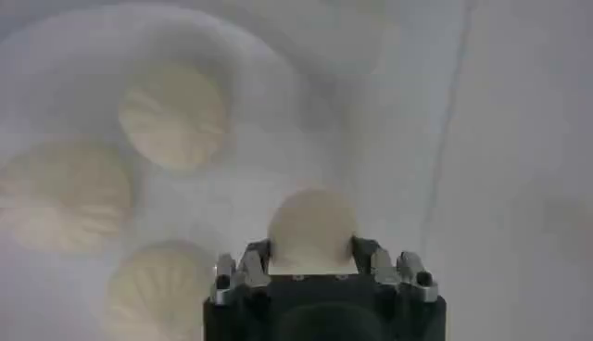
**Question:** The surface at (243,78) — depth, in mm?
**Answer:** 271 mm or so.

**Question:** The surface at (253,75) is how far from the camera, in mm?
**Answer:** 273 mm.

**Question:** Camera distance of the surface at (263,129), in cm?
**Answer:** The depth is 28.6 cm.

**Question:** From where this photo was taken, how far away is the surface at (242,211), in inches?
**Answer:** About 11.2 in from the camera.

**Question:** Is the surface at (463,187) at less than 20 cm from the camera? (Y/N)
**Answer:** N.

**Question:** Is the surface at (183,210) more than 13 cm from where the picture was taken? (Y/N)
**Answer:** Y.

